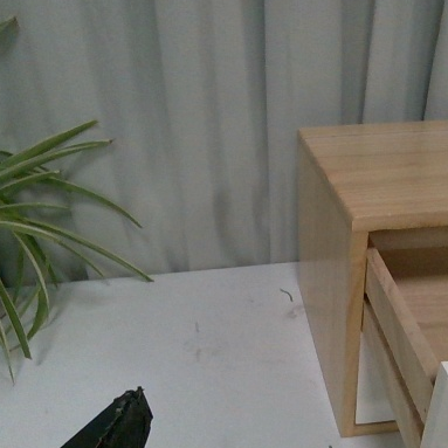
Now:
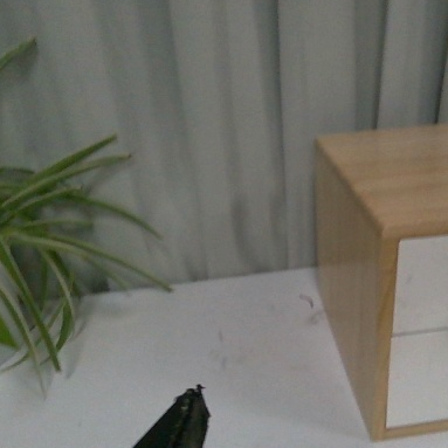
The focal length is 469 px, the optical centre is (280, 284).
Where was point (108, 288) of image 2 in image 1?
[87, 276]
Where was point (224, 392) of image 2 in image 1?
[195, 384]
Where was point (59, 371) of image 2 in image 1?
[29, 358]
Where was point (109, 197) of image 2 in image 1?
[89, 183]
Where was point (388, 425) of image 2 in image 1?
[358, 421]
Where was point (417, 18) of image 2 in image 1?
[405, 12]
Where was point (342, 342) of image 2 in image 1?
[317, 337]
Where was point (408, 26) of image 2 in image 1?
[396, 20]
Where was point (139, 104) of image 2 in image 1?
[121, 90]
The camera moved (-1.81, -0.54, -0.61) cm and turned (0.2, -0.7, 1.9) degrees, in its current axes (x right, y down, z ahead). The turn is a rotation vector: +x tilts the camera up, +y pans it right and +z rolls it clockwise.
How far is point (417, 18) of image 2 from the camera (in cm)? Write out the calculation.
Match in image 1: (405, 12)
Lens distortion: small
With the camera's turn undone = (405, 12) rotated by (-0.2, 0.7, -1.9) degrees = (402, 9)
Disparity in x = 402 - 417 = -15 px
Pixels from centre = 402 - 280 = 122 px
Depth = (focal length * move right - pixels from centre * move ahead) / disparity = (469 * (-1.81) - 122 * (-0.61)) / (-15) = (-848.89 - (-74.42)) / (-15) = -774.47 / (-15) = 51.6 cm
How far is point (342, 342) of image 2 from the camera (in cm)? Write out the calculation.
Match in image 1: (317, 337)
Lens distortion: small
With the camera's turn undone = (317, 337) rotated by (-0.2, 0.7, -1.9) degrees = (325, 337)
Disparity in x = 325 - 342 = -17 px
Pixels from centre = 325 - 280 = 45 px
Depth = (focal length * move right - pixels from centre * move ahead) / disparity = (469 * (-1.81) - 45 * (-0.61)) / (-17) = (-848.89 - (-27.45)) / (-17) = -821.44 / (-17) = 48.3 cm
